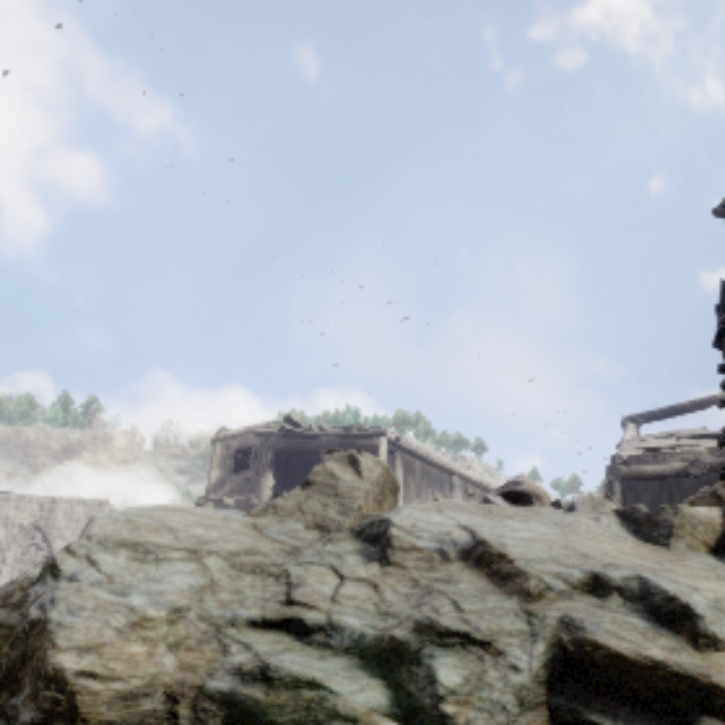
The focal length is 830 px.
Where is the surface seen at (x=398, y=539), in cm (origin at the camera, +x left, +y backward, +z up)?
(-29, -582, -126)

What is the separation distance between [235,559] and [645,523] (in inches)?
128

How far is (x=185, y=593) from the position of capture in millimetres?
5380

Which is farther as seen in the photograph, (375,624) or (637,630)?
(375,624)

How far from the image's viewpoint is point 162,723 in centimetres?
485

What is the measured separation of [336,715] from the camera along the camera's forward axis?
179 inches

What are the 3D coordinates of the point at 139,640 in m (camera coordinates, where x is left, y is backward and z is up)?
(1.23, -4.97, -1.62)

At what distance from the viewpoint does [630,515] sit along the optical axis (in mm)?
6722

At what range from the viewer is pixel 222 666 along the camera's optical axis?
5.02 m

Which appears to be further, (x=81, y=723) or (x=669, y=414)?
(x=669, y=414)

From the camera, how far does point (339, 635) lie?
16.7ft

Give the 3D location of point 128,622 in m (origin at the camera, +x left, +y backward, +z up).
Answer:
(1.30, -5.03, -1.52)

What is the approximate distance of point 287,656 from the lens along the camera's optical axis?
4.94 metres

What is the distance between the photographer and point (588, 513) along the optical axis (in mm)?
7049

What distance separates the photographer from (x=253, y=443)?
33.7 meters

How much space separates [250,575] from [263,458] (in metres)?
27.6

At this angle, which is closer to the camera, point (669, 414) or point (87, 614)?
point (87, 614)

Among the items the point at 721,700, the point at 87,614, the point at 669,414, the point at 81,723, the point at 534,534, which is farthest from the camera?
the point at 669,414

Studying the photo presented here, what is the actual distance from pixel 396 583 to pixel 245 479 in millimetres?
28322

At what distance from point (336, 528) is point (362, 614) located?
1.28m

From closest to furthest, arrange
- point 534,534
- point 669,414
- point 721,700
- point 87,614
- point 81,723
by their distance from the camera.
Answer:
point 721,700 → point 81,723 → point 87,614 → point 534,534 → point 669,414

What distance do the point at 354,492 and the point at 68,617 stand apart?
2.39 m

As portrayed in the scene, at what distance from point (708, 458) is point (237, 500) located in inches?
709
